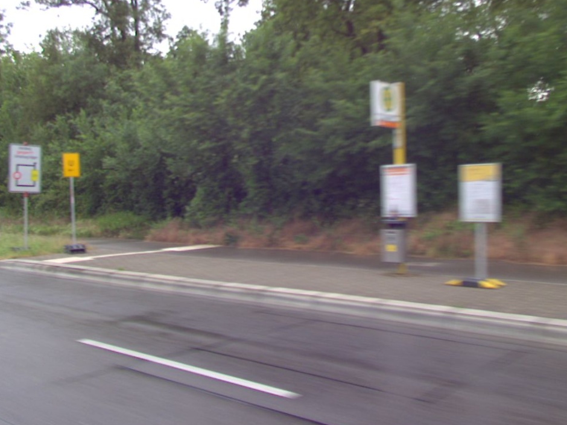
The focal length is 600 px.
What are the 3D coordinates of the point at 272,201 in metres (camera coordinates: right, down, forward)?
(-0.36, -0.35, 18.40)

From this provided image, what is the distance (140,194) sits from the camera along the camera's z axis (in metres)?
24.1

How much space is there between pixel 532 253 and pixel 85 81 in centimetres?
2927

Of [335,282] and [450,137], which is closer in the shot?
[335,282]

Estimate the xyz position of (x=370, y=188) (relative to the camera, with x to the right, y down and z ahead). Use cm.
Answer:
(240, -65, 1683)

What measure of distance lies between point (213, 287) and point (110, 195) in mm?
17208

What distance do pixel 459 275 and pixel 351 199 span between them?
6.93 meters

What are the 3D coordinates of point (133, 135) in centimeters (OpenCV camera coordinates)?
(-609, -304, 2420)

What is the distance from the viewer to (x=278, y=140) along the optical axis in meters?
19.3

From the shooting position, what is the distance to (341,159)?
15985 millimetres

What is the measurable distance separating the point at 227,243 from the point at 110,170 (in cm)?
1086

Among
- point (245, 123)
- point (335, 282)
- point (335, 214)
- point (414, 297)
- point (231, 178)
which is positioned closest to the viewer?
point (414, 297)

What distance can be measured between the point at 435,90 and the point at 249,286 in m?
7.09

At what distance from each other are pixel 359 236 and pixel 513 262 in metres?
4.62

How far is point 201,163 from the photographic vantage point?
19.4 meters

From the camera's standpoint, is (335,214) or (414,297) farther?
(335,214)

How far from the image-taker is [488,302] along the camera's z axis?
7689mm

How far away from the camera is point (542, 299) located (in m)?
7.80

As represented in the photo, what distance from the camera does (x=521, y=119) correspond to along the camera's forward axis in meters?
13.4

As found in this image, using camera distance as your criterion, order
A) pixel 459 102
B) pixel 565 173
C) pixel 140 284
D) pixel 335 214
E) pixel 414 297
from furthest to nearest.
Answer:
pixel 335 214 > pixel 459 102 > pixel 565 173 > pixel 140 284 > pixel 414 297

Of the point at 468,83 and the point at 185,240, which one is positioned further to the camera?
the point at 185,240

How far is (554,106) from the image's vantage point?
48.7 ft

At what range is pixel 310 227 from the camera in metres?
17.6
